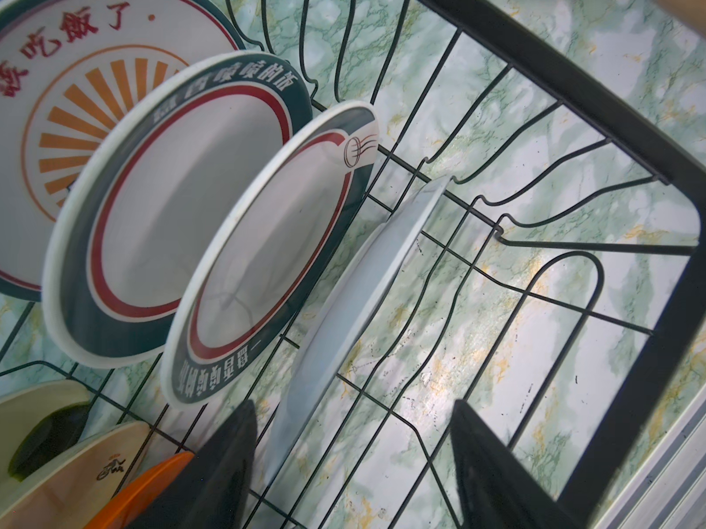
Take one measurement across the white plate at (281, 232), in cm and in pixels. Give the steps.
Physical span ≈ 15.1 cm
Opposite edges: (173, 405), (362, 103)
Span in the image = √((362 - 173)² + (405 - 103)²) = 356 px
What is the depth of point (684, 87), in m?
0.276
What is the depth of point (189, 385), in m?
0.137
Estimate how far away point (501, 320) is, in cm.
27.2
